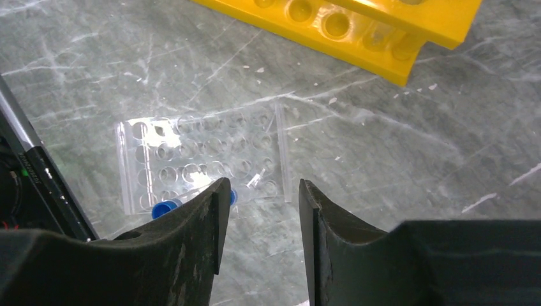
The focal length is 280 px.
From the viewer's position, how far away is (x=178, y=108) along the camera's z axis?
0.248 meters

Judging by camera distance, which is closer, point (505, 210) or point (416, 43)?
point (416, 43)

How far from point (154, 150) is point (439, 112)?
248 millimetres

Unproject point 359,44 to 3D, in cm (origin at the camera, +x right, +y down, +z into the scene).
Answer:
(6.6, -8.4, 21.8)

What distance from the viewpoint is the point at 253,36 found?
240 mm

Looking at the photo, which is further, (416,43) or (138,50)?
(138,50)

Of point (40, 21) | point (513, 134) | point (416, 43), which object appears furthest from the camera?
point (40, 21)

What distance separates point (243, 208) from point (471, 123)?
20.4cm

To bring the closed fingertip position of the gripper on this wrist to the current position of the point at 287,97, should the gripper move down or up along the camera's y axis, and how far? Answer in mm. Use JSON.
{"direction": "up", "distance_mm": 66}

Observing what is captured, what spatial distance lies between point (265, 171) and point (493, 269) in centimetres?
21.2

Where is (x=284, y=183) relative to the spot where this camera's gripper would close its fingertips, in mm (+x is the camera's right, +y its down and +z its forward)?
(14, 9, 91)

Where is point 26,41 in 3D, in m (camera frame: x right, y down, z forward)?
(-0.237, -0.105, 0.261)

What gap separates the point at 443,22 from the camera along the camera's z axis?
0.140 metres

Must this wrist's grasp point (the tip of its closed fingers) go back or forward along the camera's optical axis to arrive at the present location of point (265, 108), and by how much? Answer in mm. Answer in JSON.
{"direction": "forward", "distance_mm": 91}

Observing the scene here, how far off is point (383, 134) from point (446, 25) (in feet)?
0.345

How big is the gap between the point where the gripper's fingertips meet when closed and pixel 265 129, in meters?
0.099

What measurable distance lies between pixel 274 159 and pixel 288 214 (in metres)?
0.049

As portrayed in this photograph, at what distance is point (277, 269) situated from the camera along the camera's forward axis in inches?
9.53

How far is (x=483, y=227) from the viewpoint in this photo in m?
0.035

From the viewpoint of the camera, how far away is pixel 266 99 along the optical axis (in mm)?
240

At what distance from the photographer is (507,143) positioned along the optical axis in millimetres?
223

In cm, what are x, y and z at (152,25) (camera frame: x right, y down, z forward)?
(-11.2, -11.4, 24.9)

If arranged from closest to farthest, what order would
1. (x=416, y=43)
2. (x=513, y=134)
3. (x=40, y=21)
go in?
1. (x=416, y=43)
2. (x=513, y=134)
3. (x=40, y=21)

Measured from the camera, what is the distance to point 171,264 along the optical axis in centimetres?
7.2

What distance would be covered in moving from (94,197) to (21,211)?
0.063 m

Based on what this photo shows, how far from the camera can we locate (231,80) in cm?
24.3
